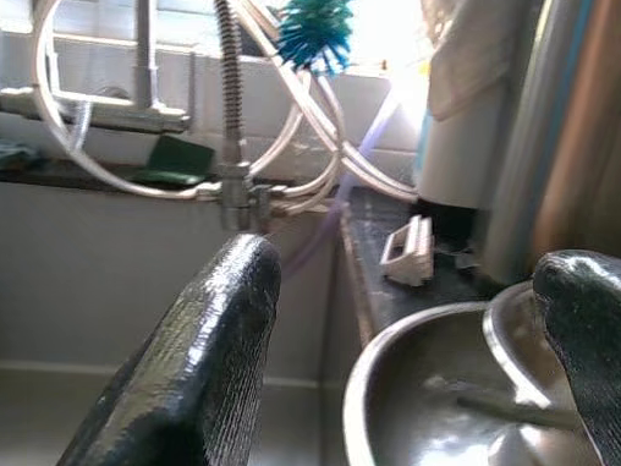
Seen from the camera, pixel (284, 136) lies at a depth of 51.0 centimeters.
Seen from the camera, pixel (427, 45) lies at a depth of 47.7 centimeters.
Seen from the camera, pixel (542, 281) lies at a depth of 9.5 centimeters.
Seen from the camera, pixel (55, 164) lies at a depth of 52.3 centimeters.
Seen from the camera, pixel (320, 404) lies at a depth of 49.9 centimeters.
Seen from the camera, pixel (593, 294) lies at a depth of 7.7 centimeters.
